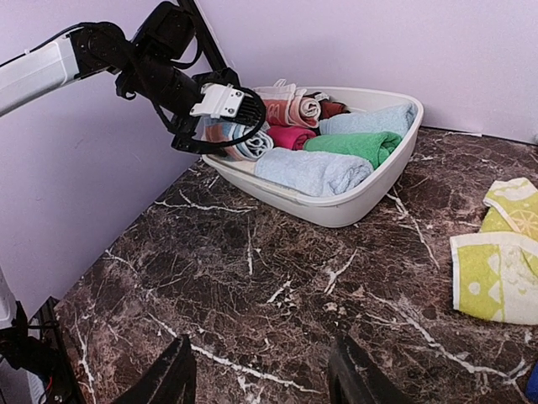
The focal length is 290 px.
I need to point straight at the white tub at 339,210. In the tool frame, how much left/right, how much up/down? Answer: 9.1 centimeters right, 6.5 centimeters down
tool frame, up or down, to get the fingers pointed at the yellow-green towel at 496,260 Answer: down
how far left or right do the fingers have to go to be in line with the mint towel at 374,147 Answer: 14.2 centimeters right
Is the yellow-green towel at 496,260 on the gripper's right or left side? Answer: right
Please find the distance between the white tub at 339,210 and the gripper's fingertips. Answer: 26.0 centimeters
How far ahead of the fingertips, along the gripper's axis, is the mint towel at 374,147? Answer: 27.6 centimeters
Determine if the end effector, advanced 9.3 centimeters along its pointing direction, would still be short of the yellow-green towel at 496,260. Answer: yep
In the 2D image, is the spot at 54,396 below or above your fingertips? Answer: below
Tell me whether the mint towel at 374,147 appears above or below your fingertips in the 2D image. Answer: above
